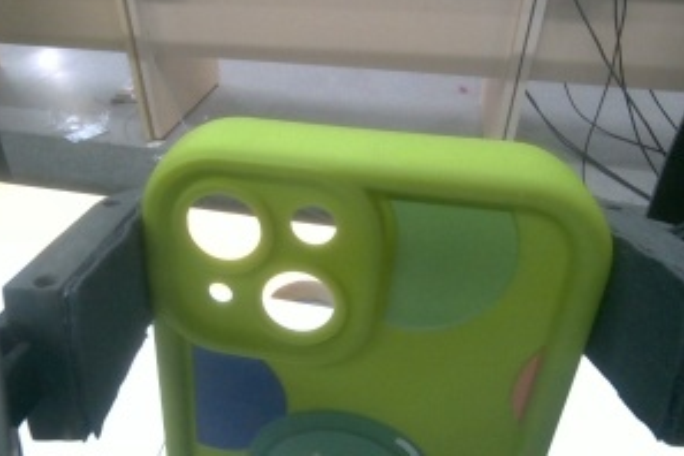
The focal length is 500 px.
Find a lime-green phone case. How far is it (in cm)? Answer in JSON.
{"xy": [401, 355], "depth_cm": 8.8}
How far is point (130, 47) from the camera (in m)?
1.62
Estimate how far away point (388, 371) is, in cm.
8.9
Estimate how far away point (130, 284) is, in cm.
8.3
